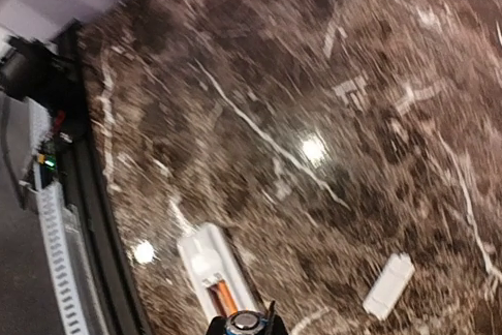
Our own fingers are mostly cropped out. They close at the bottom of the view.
[request] Side of the remote control near (200, 259) with respect to the end effector: left or right?
[reply] Confirmed: left.
[request] Estimate how much forward motion is left before the fingertips draw even with the remote control near (200, 259).
[reply] Estimated 193 mm.
